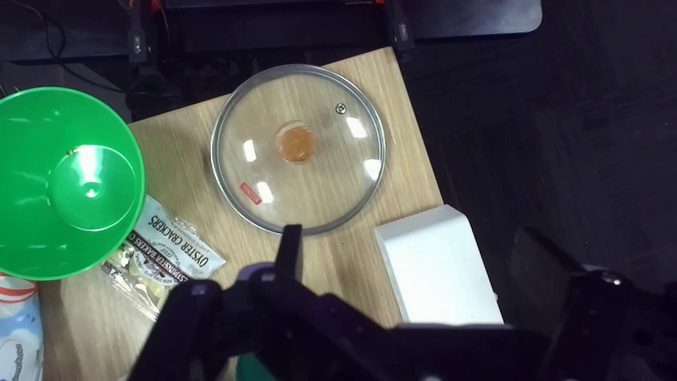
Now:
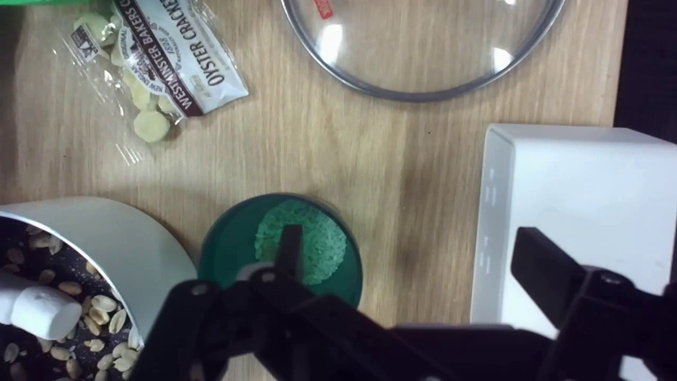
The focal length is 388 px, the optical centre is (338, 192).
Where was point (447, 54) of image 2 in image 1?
[335, 196]
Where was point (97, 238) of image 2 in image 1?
out of view
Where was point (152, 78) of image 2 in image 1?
[163, 276]
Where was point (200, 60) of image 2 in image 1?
[190, 254]
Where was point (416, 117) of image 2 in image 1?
[332, 237]
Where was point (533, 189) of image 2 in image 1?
[404, 263]
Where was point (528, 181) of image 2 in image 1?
[400, 260]
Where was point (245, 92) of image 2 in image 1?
[223, 261]
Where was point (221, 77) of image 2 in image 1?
[206, 259]
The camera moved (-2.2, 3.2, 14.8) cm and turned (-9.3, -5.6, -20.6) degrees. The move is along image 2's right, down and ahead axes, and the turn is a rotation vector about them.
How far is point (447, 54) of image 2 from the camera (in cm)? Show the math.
Match in image 1: (335, 196)
Lens distortion: small
Without the rotation = (335, 196) rotated by (9.3, 5.6, 20.6) degrees = (383, 139)
Parallax in y = 139 - 54 = 85 px
Pixels from centre = 139 - 192 = -53 px
Depth = (focal length · move down - pixels from centre · move ahead) / parallax = (388 · 3.2 - (-53) · 14.8) / 85 = (1241.6 - (-784.4)) / 85 = 2026 / 85 = 23.8 cm
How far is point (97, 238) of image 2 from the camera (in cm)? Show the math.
Match in image 1: out of view, so can't triangulate
Depth by eye ≈ 19.6 cm
